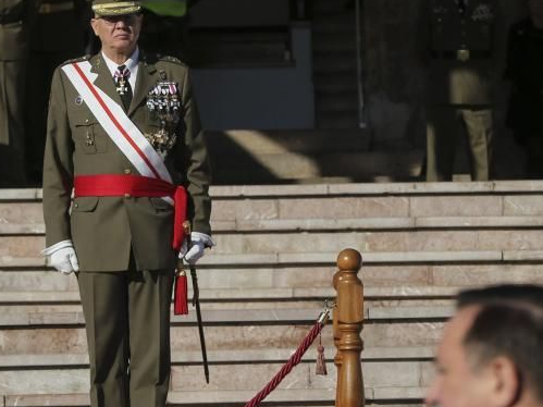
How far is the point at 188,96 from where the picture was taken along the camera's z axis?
16566 mm

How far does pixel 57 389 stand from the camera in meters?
18.9

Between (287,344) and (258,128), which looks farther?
(258,128)

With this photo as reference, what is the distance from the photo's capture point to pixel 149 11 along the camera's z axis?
2673 cm

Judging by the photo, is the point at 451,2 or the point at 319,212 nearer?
the point at 319,212

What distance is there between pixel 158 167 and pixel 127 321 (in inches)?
24.1

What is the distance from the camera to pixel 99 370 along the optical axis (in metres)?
16.2

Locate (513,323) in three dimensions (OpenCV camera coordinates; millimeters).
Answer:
(348, 173, 6079)

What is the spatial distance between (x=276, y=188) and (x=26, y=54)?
2581 mm

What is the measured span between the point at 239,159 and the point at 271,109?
3.48m

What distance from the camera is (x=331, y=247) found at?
71.2 ft

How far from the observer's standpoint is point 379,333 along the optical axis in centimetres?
1968

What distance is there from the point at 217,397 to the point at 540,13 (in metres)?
9.49

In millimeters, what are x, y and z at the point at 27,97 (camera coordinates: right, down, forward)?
(-1487, -647, 25669)

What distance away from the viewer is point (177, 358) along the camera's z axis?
1927cm

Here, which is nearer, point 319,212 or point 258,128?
point 319,212

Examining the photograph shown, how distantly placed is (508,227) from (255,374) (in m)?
3.29

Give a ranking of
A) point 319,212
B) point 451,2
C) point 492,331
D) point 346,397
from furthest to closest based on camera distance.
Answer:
point 451,2 > point 319,212 > point 346,397 > point 492,331

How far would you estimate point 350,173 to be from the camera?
27979 millimetres

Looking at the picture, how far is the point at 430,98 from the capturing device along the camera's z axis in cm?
2673

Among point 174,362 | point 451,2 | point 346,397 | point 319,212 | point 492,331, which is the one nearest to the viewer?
point 492,331

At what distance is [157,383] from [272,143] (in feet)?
40.0

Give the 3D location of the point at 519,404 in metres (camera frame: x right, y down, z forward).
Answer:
(0.35, 0.29, 6.00)
